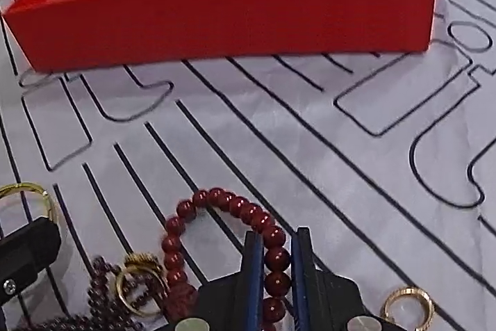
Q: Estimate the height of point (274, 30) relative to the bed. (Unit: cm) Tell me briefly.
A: It's 1.9 centimetres up.
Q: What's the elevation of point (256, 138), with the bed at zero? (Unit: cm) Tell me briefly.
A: Its height is 0.0 centimetres.
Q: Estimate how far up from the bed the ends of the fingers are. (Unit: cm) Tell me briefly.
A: The drop is 2.1 centimetres.
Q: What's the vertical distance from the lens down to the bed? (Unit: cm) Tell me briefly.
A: It's 14.3 centimetres up.
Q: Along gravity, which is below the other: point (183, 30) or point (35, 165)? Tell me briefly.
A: It's point (35, 165).
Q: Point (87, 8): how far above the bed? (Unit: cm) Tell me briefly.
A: It's 4.3 centimetres up.
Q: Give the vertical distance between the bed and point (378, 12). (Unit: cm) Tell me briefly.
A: It's 2.7 centimetres up.
